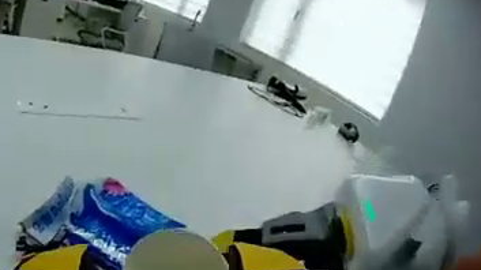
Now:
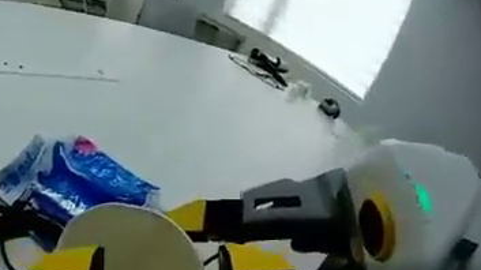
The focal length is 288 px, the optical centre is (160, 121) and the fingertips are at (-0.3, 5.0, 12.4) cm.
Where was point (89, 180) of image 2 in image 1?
[119, 220]
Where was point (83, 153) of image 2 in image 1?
[112, 193]
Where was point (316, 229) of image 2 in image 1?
[319, 251]
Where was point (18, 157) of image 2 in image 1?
[50, 198]
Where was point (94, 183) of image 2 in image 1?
[124, 222]
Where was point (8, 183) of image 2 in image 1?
[41, 223]
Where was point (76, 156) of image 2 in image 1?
[106, 196]
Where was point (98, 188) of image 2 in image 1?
[128, 228]
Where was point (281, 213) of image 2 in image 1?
[289, 236]
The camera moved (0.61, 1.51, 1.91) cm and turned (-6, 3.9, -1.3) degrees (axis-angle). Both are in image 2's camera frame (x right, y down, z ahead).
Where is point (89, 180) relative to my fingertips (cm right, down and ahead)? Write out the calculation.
Same point in image 1: (119, 220)
Lens distortion: small
Corrected for the turn = (119, 220) rotated by (6, -3.9, 1.3) degrees = (98, 187)
Shift in x = 98 - 89 = 9 px, too small to triangulate
Depth by eye ≈ 31.4 cm
Right of the camera ≈ -8.1 cm
Down from the camera ≈ 6.7 cm
From the fingertips = (right, down, depth) - fingertips = (-8.1, 6.7, 31.4) - (-0.3, 5.0, 12.4) = (-7.8, 1.7, 19.0) cm
Would closing now pinch that exact spot? no
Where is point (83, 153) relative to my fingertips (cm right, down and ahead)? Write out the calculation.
Same point in image 1: (112, 193)
Lens distortion: small
Corrected for the turn = (112, 193) rotated by (6, -3.9, 1.3) degrees = (91, 161)
Shift in x = 91 - 83 = 8 px, too small to triangulate
Depth by eye ≈ 35.6 cm
Right of the camera ≈ -9.8 cm
Down from the camera ≈ 4.0 cm
From the fingertips = (right, down, depth) - fingertips = (-9.8, 4.0, 35.6) - (-0.3, 5.0, 12.4) = (-9.5, -1.0, 23.2) cm
Would closing now pinch that exact spot? no
